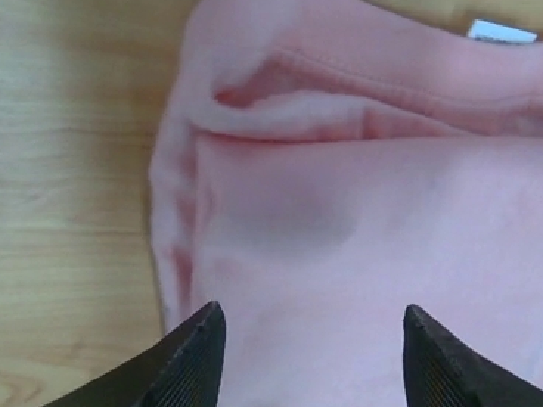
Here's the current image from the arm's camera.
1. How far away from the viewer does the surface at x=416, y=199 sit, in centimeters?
18.7 cm.
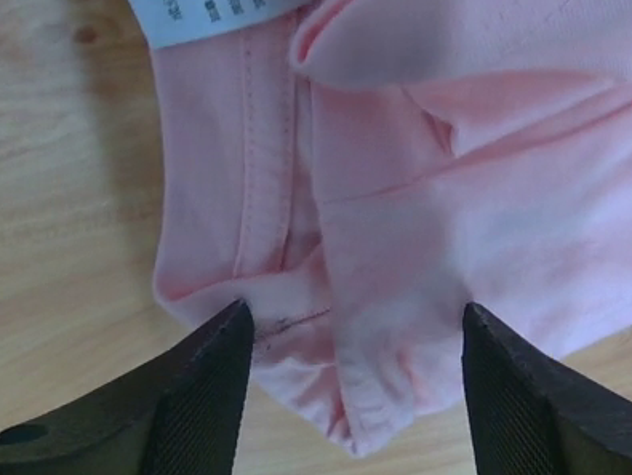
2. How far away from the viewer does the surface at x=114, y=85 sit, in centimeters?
12.3 cm.
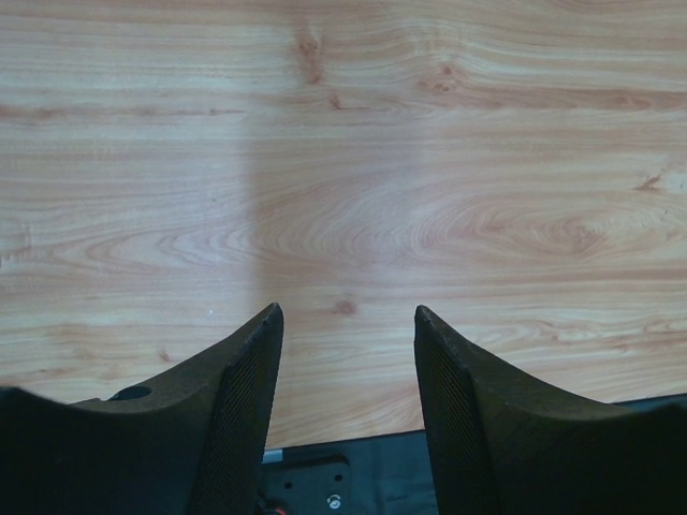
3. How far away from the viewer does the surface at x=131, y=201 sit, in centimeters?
26.0 cm.
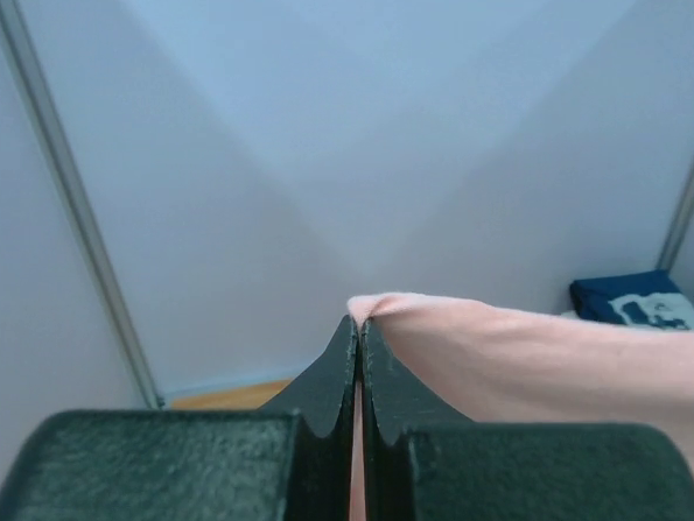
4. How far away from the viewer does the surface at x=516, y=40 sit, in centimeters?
74.2 cm.
